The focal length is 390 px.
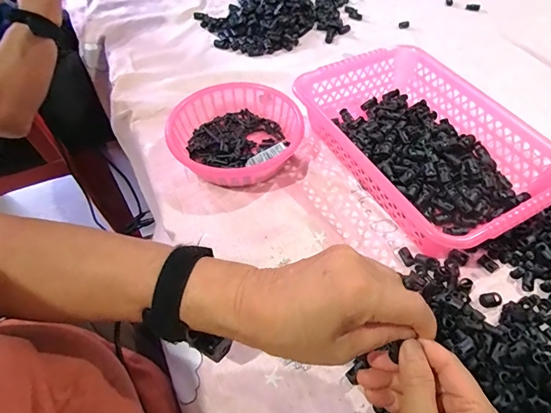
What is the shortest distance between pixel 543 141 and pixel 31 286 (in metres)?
0.52

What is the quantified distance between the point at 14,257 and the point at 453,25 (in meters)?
0.81

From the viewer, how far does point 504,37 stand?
0.71 metres

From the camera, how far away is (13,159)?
710mm

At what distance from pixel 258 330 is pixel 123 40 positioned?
0.65m

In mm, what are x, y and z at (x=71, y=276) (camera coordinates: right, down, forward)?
(-142, 48, 285)

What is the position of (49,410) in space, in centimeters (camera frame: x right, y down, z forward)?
(-14.1, 12.7, 26.0)

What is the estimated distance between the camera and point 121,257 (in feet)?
0.98

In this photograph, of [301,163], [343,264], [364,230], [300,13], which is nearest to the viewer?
[343,264]

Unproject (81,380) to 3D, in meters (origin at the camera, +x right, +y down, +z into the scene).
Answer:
(-0.138, 0.123, 0.293)

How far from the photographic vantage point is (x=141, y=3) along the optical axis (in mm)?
796

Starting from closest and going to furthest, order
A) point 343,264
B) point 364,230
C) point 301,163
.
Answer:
1. point 343,264
2. point 364,230
3. point 301,163

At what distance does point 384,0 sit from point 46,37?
2.125 feet

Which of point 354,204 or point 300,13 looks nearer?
point 354,204

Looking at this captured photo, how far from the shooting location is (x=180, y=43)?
70.7 cm

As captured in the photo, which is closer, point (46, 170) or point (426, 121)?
point (426, 121)

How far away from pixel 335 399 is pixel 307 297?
149 mm

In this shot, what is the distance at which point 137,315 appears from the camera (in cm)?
28.9

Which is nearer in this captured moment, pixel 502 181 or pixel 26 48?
pixel 502 181

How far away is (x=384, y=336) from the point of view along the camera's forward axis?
0.882ft

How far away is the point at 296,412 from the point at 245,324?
0.425 ft

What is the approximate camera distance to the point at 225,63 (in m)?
0.67

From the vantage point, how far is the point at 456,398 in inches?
10.32
